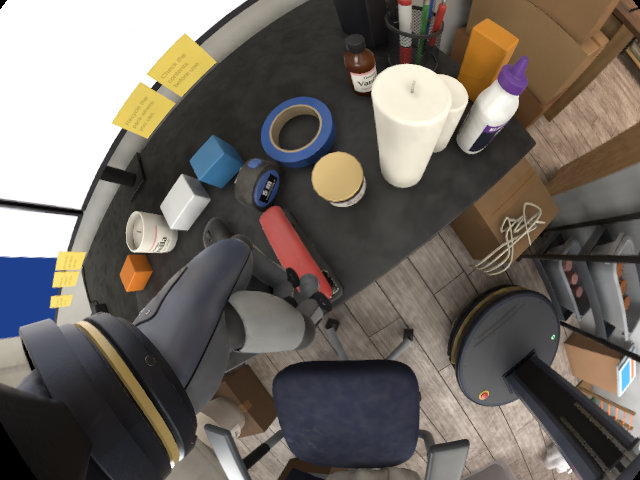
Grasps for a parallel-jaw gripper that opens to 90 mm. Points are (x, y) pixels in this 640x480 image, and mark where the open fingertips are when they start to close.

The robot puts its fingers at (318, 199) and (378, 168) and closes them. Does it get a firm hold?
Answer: No

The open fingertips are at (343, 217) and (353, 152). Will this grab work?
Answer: Yes

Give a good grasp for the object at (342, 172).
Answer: [[328, 214], [342, 151]]

